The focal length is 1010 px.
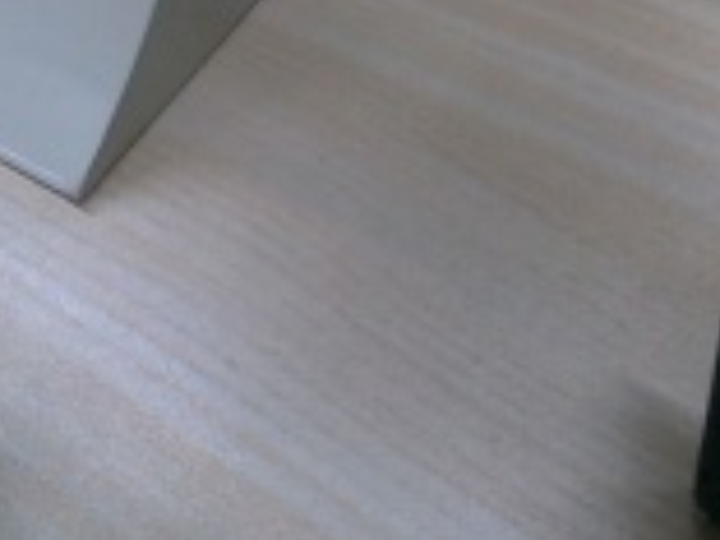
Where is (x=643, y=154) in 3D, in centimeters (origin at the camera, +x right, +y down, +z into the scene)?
(3.5, -1.4, 13.0)

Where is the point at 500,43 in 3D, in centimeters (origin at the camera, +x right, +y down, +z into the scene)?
(1.8, -3.0, 13.7)

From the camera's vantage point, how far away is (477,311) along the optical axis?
117mm

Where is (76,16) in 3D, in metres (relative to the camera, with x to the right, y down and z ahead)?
(-0.038, -0.034, 0.131)

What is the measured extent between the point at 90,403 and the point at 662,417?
0.062 meters

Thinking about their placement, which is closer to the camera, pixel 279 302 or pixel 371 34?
pixel 279 302

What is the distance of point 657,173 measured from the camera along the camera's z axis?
129mm

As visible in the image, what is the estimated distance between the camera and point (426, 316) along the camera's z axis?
0.379 feet

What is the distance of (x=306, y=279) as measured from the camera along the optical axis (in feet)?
0.381

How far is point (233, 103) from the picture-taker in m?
0.128

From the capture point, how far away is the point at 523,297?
4.65 inches

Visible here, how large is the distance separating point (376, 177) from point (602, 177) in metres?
0.028

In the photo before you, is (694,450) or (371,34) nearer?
(694,450)

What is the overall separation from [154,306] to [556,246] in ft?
0.156

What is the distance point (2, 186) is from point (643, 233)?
7.7cm

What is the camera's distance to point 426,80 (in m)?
0.133

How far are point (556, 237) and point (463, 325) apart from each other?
0.66 inches

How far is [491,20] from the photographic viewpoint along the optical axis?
139 mm

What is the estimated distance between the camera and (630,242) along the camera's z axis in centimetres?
12.4

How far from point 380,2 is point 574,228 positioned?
0.136 ft
